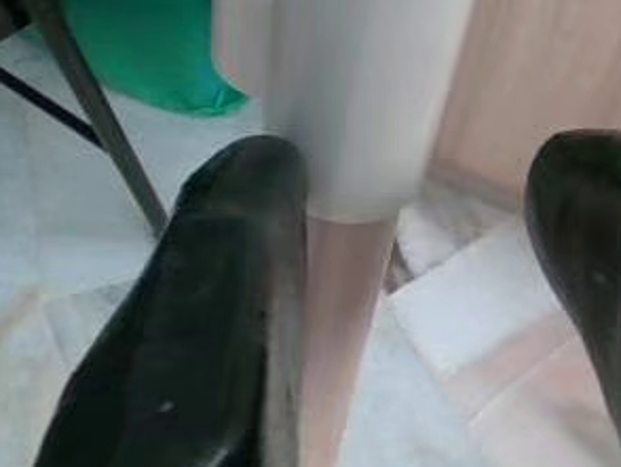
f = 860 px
shallower of the point at x=353, y=239 and the point at x=573, y=254: The point at x=573, y=254
the point at x=459, y=432 → the point at x=573, y=254 length: 75.6 cm
nearer the camera, the point at x=488, y=465 or the point at x=417, y=85: The point at x=417, y=85
camera range to the point at x=512, y=66: 75.9 cm
the point at x=459, y=432 observed depth: 81.2 cm
the point at x=533, y=453 camera distance: 80.4 cm
real distance the point at x=488, y=465 to the point at x=512, y=66: 36.6 cm
